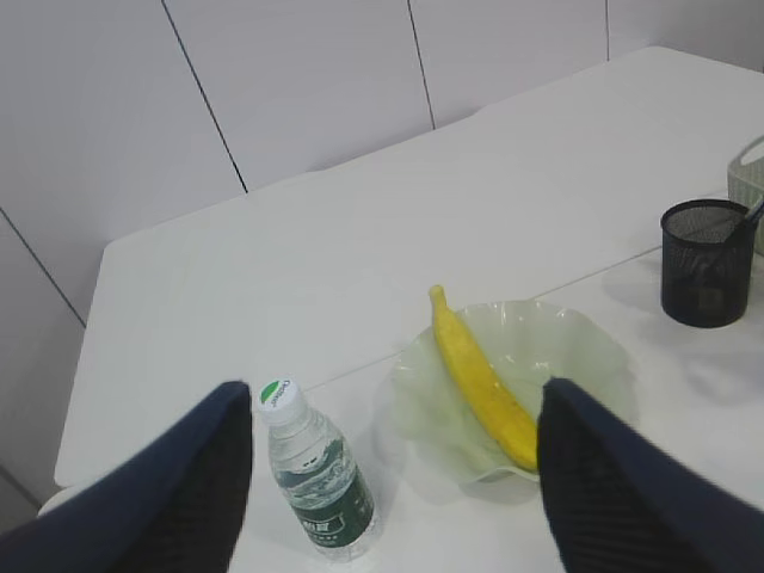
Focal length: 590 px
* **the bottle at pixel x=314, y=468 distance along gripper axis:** 24.3 centimetres
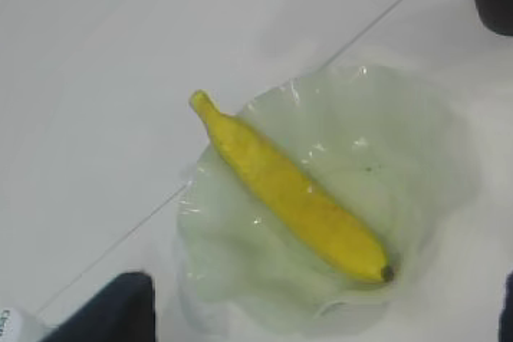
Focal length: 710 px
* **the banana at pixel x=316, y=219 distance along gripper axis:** 35.1 centimetres
